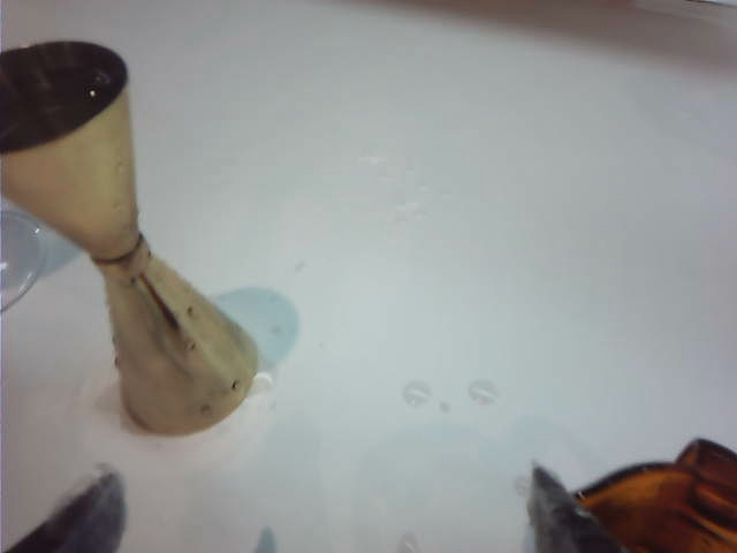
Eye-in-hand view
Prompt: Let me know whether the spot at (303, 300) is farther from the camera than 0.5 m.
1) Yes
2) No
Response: 2)

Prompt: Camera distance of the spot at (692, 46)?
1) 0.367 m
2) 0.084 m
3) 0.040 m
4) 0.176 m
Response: 1)

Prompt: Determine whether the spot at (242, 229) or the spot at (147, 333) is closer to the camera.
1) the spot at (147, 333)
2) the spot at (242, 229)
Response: 1)

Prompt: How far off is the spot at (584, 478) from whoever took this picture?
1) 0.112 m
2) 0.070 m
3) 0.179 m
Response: 3)

